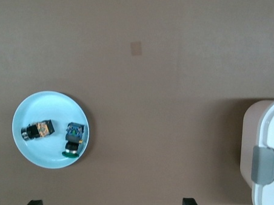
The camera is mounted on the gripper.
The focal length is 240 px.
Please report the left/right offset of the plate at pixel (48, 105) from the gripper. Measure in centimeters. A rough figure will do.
I'd say 18 cm left.

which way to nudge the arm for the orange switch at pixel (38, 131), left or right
Pretty sure it's left.

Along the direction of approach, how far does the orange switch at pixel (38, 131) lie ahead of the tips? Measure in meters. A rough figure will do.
Approximately 0.37 m.

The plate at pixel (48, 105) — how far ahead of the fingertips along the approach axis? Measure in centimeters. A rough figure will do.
It's 39 cm.

